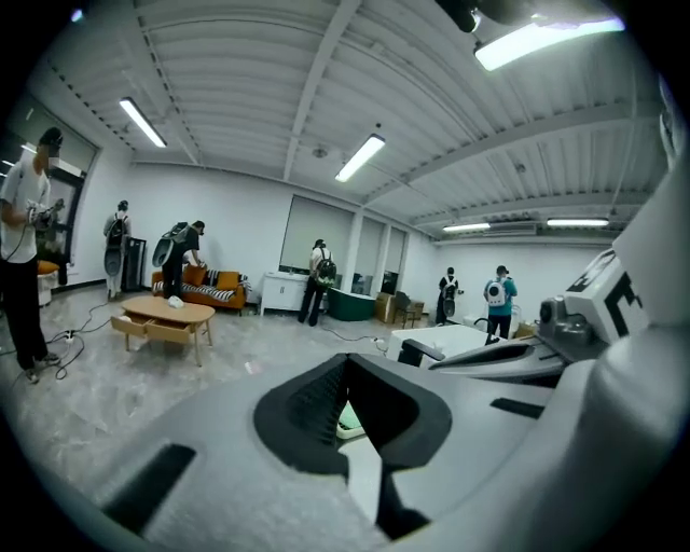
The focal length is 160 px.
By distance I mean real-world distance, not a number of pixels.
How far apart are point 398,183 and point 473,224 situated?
6.473 feet

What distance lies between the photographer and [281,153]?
7.601ft

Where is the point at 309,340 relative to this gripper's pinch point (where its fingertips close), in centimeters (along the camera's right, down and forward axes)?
(-50.1, 89.3, 209.6)

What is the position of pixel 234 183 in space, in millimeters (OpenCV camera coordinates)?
(-2253, -1862, 2701)

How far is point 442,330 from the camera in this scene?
1.716m

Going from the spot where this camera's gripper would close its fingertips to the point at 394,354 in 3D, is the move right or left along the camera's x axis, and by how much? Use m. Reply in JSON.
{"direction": "right", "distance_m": 0.458}

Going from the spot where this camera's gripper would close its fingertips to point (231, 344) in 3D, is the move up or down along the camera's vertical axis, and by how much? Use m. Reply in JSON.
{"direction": "down", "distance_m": 0.762}

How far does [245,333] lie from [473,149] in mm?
3731

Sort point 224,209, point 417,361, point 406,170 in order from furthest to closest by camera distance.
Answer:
point 224,209 > point 406,170 > point 417,361

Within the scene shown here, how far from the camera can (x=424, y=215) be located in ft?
12.879

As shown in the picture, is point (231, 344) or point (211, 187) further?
point (211, 187)

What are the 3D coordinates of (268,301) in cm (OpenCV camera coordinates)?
(-135.7, 48.7, 275.0)

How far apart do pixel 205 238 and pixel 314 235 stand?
2.304 meters

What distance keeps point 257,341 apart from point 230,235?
7.326 ft

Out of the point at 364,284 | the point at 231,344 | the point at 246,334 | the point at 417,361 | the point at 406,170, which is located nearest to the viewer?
the point at 417,361

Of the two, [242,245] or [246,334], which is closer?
[246,334]

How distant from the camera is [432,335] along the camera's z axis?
1.514 m

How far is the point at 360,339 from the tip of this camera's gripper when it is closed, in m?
2.646

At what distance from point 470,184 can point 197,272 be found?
194.04 inches

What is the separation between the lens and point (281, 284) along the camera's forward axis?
9.309 feet

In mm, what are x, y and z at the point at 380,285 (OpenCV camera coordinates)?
(964, 293, 4315)

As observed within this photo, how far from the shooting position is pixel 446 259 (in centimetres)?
466.6

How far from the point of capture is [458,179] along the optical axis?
213.6cm

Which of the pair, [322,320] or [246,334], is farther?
[322,320]

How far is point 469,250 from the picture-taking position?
3.967m

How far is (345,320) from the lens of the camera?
3338 millimetres

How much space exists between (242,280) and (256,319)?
89.3cm
